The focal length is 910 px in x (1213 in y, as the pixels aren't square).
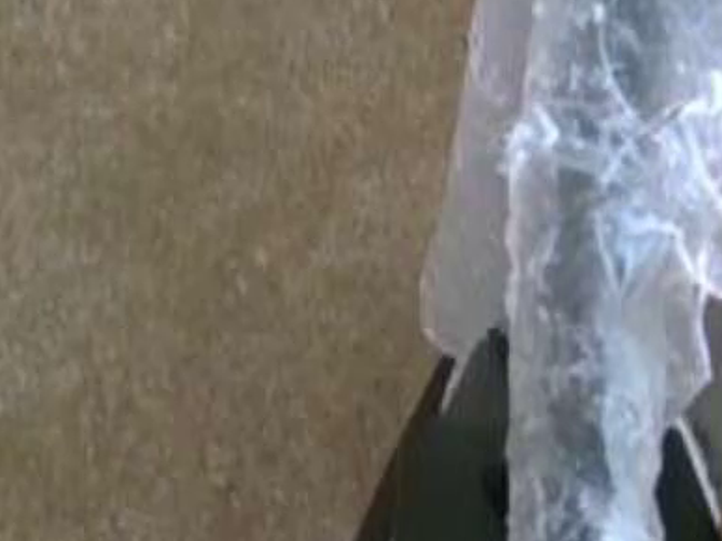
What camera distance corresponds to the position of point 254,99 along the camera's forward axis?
1.365 ft

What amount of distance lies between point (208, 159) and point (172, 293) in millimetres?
52

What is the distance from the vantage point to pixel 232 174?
398mm

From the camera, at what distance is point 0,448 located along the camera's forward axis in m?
0.331

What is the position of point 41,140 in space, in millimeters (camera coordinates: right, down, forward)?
(-127, -38, 384)

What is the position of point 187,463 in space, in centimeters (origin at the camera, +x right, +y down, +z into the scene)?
(-6.5, 5.5, 34.5)

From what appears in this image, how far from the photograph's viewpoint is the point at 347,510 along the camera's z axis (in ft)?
1.152

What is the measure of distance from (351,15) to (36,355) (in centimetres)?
19.2

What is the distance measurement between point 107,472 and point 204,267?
0.248 ft

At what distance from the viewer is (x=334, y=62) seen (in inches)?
17.14

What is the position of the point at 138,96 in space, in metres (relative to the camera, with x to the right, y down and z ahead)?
(-0.093, -0.054, 0.403)

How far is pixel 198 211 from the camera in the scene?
0.388 meters

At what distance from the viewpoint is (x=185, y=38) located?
421mm

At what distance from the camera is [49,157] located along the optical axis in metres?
0.382

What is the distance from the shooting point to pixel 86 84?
39.9 cm
